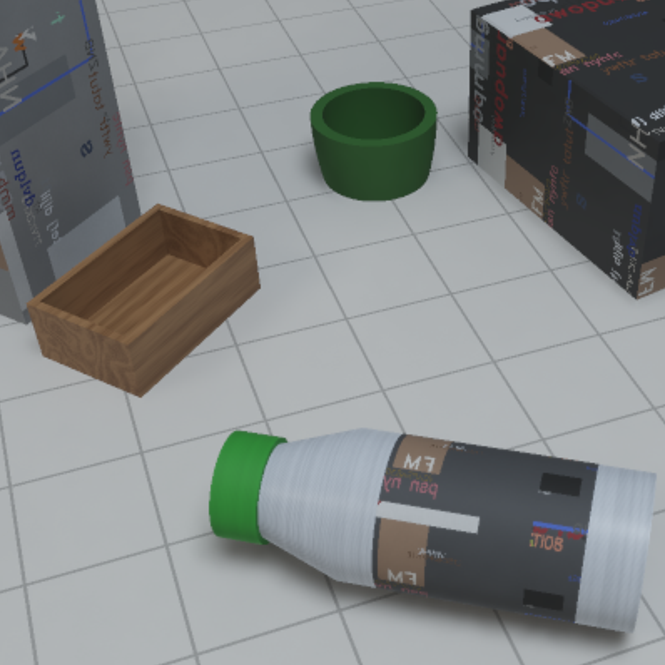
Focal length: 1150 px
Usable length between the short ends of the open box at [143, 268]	6.1 cm
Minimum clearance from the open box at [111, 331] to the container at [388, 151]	6.2 cm
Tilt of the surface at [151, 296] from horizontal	0°
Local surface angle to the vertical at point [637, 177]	0°
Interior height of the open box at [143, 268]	2.0 cm
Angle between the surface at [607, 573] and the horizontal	58°
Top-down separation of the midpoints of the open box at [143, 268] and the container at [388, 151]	12.2 cm
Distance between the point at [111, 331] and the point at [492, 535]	15.1 cm
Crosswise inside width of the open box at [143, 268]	3.7 cm
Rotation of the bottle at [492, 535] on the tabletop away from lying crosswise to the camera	16°
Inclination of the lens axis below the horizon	40°
